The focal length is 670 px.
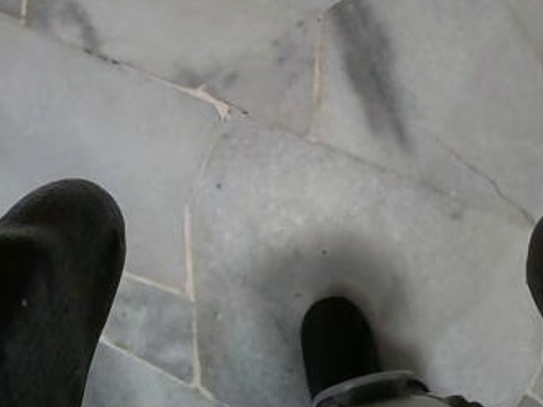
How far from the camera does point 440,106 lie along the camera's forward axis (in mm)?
667

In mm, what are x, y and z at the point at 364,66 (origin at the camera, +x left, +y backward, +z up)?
(-96, -674, 140)

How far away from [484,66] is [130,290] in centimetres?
42.4

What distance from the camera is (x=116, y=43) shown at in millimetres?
692

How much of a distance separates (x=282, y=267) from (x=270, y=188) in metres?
0.079

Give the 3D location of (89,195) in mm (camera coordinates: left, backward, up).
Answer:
(26, -95, 1)

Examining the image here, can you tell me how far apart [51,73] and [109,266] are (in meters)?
0.650

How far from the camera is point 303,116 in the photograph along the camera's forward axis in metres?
0.674

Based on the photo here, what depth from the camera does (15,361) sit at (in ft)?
0.215

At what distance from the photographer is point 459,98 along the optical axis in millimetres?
667

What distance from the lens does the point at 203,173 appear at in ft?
2.217

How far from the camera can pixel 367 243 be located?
2.173 ft

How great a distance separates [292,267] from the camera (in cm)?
66.5

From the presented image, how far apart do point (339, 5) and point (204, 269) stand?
0.996 ft

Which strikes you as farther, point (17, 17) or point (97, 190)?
point (17, 17)

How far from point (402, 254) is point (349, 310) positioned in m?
0.076

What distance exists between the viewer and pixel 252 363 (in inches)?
26.01

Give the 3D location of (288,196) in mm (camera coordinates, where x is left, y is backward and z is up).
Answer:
(-18, -670, 6)

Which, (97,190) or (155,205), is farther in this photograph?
(155,205)

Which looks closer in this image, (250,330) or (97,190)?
(97,190)

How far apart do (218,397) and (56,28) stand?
0.415 meters
